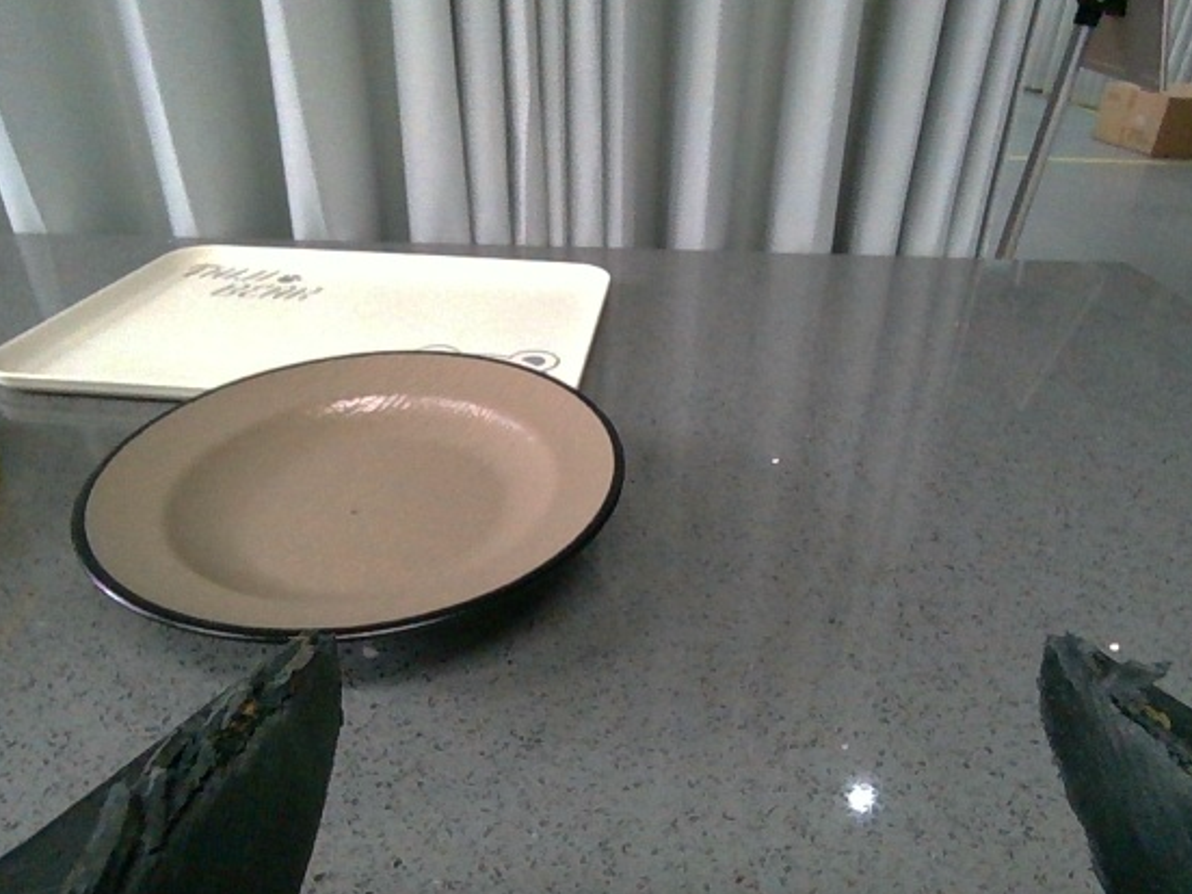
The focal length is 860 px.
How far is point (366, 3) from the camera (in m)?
0.735
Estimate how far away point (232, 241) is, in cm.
81.6
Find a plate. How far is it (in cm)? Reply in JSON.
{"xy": [353, 496], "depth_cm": 40.2}
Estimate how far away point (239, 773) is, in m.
0.076
